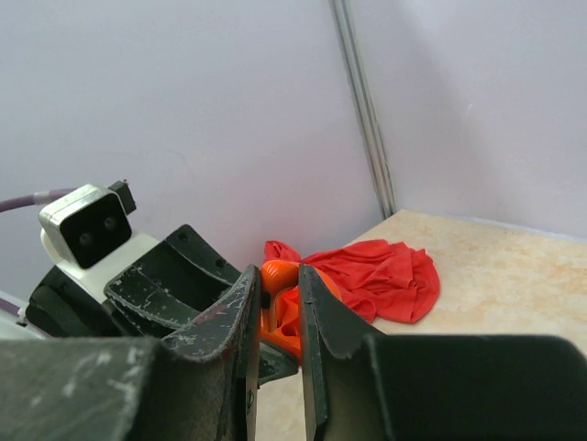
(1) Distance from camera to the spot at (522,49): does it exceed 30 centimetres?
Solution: yes
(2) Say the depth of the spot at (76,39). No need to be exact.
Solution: ~57 centimetres
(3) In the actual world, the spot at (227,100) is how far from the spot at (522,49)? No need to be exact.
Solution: ~52 centimetres
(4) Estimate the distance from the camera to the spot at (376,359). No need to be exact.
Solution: ~4 centimetres
